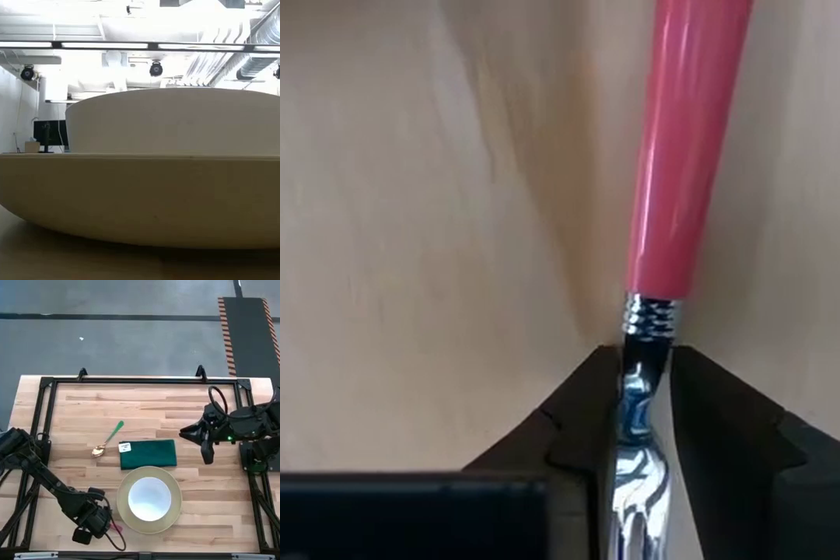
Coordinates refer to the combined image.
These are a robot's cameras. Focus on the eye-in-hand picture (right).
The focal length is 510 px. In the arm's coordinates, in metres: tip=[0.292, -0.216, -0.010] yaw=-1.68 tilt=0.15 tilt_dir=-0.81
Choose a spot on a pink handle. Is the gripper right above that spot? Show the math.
Pink handle: at (685, 156)
Where the gripper would land: (653, 372)
Error right in the image ≈ 0.003 m
Error up in the image ≈ 0.046 m
Image right, in the arm's axes = (cos(yaw), sin(yaw)) = (cos(-1.68), sin(-1.68)) = (-0.109, -0.994)
Image up, in the arm's axes = (-sin(yaw), cos(yaw)) = (0.994, -0.109)
Move = error right × image right + error up × image up = 0.003 × (-0.109, -0.994) + 0.046 × (0.994, -0.109) = (0.045, -0.008) m
New position = tip + move = (0.292, -0.216) + (0.045, -0.008) = (0.337, -0.224) m
Distance to move = √(0.045² + (-0.008)²) = 0.046 m
Lined up (within 0.02 m)? 0.046 ≥ 0.02, so no
